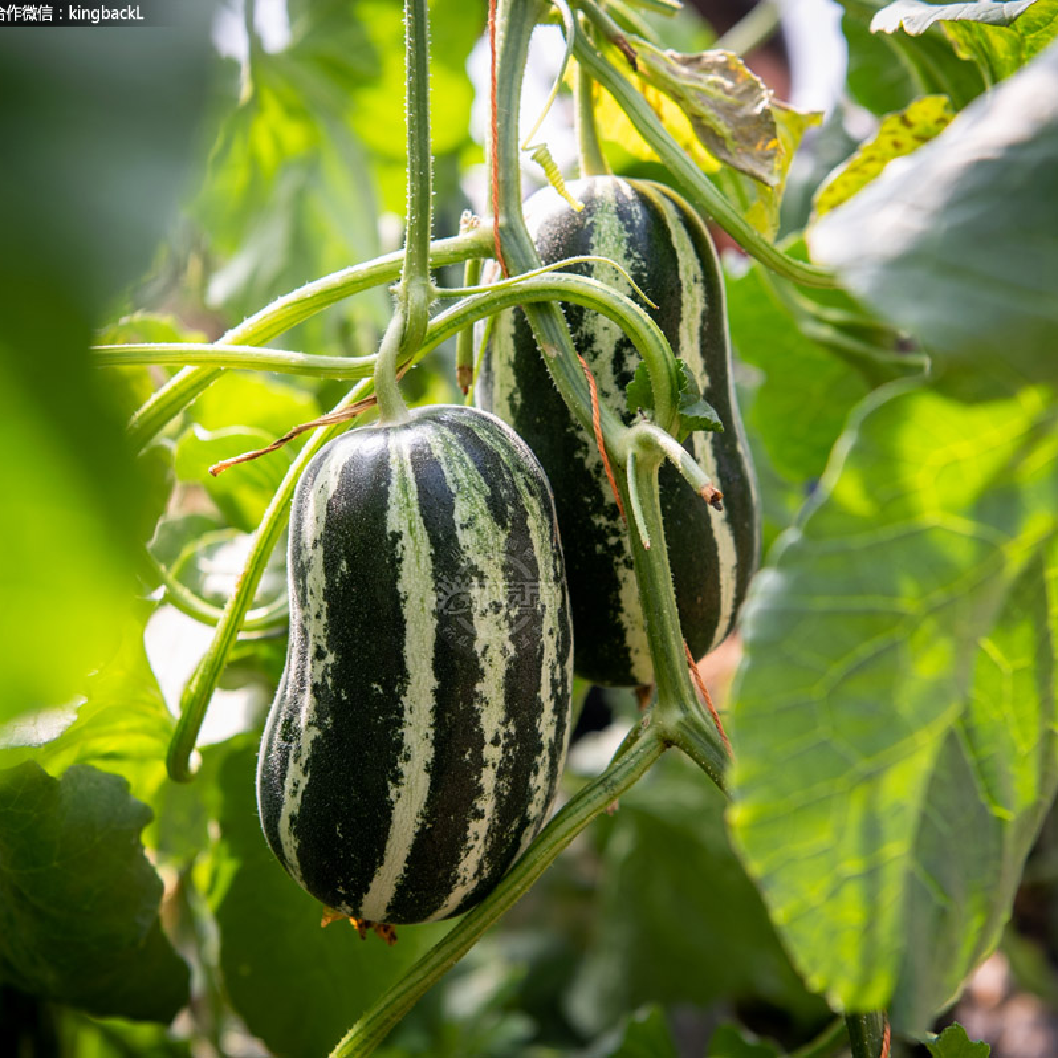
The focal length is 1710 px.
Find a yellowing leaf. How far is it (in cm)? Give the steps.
Pixel: (720, 105)
Endpoints: (637, 39), (777, 161)
Size in pixels = sqrt((777 - 637)^2 + (161 - 39)^2) = 186 px
True size ≈ 6.9 cm
Distance from the camera = focal length * true size / size in pixels = 1710 * 6.9 / 186 = 63.4 cm
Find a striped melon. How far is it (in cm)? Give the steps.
Pixel: (416, 668)
Endpoints: (387, 922), (446, 406)
Size in pixels = sqrt((446 - 387)^2 + (922 - 406)^2) = 519 px
True size ≈ 16.0 cm
Distance from the camera = focal length * true size / size in pixels = 1710 * 16.0 / 519 = 52.7 cm
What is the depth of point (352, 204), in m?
0.94
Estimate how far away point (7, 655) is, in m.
0.35
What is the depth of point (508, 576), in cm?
52.1
